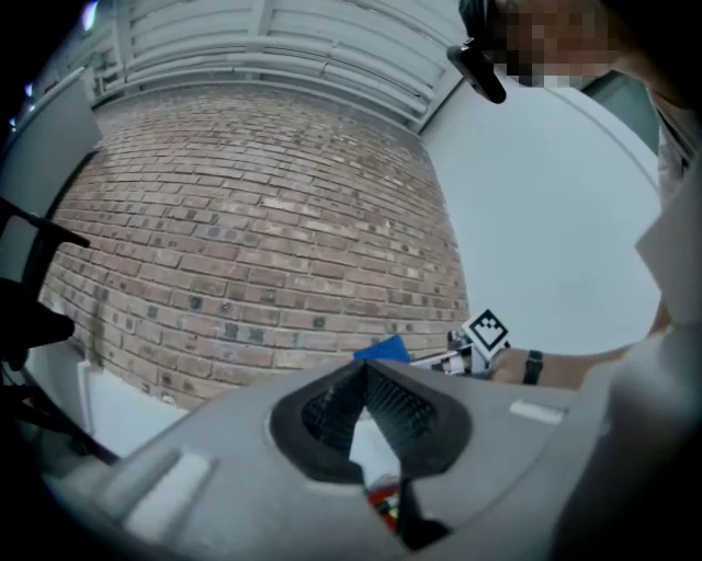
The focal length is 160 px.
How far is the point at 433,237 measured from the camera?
0.836 meters

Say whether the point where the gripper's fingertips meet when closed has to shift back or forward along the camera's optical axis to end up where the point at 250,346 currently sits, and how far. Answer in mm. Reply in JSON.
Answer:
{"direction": "forward", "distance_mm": 282}

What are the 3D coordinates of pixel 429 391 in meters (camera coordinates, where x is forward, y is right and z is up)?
(0.063, 0.033, -0.052)

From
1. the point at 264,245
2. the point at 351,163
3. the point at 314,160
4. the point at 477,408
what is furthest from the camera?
the point at 351,163

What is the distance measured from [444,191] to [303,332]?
4.247 ft

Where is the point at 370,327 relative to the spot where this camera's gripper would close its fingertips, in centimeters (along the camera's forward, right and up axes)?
(43.6, 4.0, -11.4)

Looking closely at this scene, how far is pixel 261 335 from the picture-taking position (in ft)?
1.355

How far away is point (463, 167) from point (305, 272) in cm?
127.0

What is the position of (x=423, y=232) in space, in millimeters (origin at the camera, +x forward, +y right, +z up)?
(813, 355, 237)

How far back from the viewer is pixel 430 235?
0.831 metres

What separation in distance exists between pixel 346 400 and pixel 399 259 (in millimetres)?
654

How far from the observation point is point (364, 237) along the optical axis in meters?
0.652

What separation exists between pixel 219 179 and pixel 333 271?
1.947ft

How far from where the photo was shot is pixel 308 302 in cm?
49.4

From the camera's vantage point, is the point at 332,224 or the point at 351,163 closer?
the point at 332,224

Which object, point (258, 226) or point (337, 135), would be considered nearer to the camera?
point (258, 226)

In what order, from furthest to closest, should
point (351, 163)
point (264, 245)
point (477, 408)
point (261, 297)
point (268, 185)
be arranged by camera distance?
point (351, 163) > point (268, 185) > point (264, 245) > point (261, 297) > point (477, 408)

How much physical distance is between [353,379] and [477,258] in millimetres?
990

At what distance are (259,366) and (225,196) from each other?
0.591 metres

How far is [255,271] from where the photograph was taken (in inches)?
17.97

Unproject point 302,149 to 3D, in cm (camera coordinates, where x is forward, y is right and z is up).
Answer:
(68.1, -26.9, 64.4)

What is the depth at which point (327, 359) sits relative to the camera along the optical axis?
0.462m

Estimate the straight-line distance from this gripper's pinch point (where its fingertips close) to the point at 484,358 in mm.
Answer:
214

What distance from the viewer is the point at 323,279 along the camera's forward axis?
21.02 inches

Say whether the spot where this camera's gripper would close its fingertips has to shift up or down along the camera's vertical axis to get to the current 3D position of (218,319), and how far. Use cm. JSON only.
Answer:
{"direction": "down", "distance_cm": 6.3}

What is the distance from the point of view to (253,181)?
1.760 ft

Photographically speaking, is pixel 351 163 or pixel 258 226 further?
pixel 351 163
